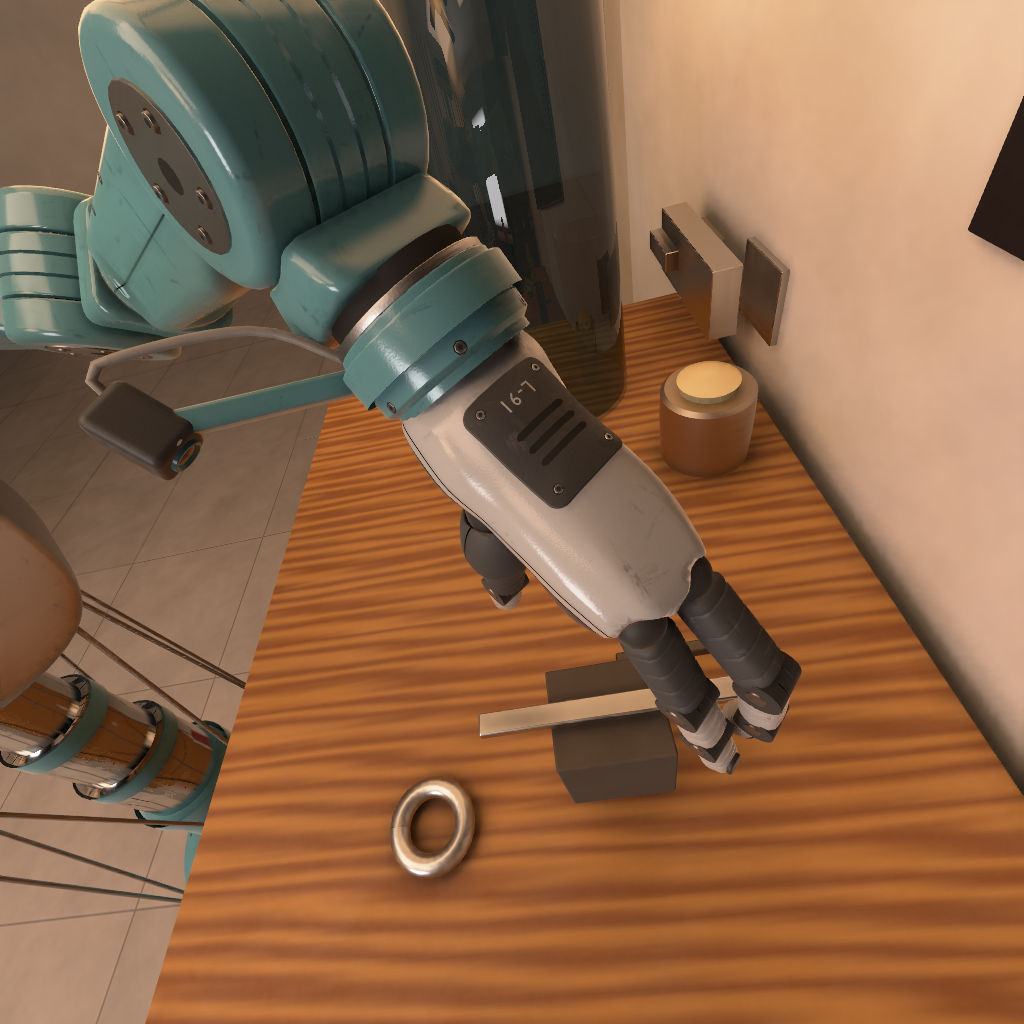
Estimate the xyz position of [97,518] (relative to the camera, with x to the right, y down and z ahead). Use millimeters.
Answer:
(-2046, 32, 2490)

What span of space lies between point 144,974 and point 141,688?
2.768 feet

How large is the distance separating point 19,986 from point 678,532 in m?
2.032

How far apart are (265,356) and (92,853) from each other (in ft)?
8.983

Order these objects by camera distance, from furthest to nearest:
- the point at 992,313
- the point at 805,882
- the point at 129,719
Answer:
the point at 129,719 > the point at 805,882 > the point at 992,313

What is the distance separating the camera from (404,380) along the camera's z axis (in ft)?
0.477

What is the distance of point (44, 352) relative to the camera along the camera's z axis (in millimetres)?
4293

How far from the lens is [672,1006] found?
34.5 centimetres

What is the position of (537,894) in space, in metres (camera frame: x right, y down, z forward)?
(0.020, 0.304, 0.402)

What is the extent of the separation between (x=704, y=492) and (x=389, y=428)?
52.2 centimetres

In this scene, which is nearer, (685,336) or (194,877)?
(194,877)

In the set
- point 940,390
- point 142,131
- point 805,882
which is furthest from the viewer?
point 940,390

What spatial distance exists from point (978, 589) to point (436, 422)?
1.581ft

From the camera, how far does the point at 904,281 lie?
0.419m

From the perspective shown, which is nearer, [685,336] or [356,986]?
[356,986]

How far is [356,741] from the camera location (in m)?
0.517

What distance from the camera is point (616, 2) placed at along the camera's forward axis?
1198mm

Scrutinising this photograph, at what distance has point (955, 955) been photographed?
332 mm

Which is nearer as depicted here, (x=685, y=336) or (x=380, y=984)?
(x=380, y=984)

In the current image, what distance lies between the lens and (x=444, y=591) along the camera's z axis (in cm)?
61.5

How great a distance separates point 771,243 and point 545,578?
0.673 metres

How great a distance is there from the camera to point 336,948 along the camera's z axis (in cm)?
40.8

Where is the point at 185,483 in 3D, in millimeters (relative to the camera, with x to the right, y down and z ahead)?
(-1630, -142, 2519)
